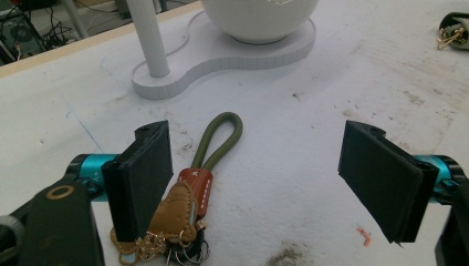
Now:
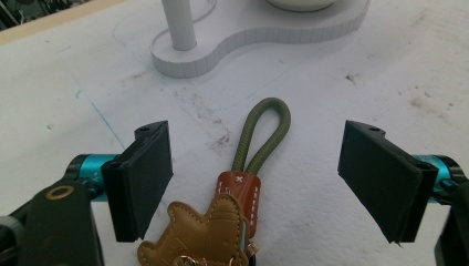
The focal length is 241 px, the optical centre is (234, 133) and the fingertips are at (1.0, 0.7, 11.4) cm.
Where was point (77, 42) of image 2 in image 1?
[70, 73]
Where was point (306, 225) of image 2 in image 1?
[249, 209]
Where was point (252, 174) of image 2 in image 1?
[206, 170]
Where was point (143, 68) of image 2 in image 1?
[124, 92]
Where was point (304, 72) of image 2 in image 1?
[258, 92]
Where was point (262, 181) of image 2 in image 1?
[215, 176]
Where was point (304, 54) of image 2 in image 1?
[260, 78]
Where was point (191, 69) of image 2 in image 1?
[164, 91]
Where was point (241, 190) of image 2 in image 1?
[196, 181]
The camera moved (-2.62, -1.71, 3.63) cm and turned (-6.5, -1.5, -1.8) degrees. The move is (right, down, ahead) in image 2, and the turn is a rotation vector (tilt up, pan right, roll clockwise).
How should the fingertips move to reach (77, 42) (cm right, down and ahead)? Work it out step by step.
Match in image 1: (70, 73)
Lens distortion: small
Corrected for the turn = (70, 73) rotated by (6.5, 1.5, 1.8) degrees = (76, 39)
Shift in y = 39 - 42 = -3 px, too small to triangulate
Estimated depth ≈ 23.2 cm
Right of the camera ≈ -15.3 cm
Down from the camera ≈ -8.8 cm
Offset = (right, down, depth) - fingertips = (-15.3, -8.8, 23.2) - (1.0, 0.7, 11.4) = (-16.3, -9.5, 11.8) cm
Would the fingertips close on that exact spot? no
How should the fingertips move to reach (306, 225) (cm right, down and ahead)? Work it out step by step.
Match in image 1: (249, 209)
Lens distortion: small
Corrected for the turn = (249, 209) rotated by (6.5, 1.5, 1.8) degrees = (253, 180)
Shift in x = 253 - 306 = -53 px
Pixels from centre = 253 - 234 = 19 px
Depth = (focal length · move right - pixels from centre · move ahead) / shift = (241 · (-2.62) - 19 · 3.63) / (-53) = (-631.42 - 68.97) / (-53) = -700.39 / (-53) = 13.2 cm
Right of the camera = (x - centre x) · depth / focal length = (306 - 234) · 13.2 / 241 = 3.9 cm
Down from the camera = (y - centre y) · depth / focal length = (225 - 133) · 13.2 / 241 = 5.0 cm
Offset = (right, down, depth) - fingertips = (3.9, 5.0, 13.2) - (1.0, 0.7, 11.4) = (2.9, 4.3, 1.8) cm
Would the fingertips close on that exact spot? no
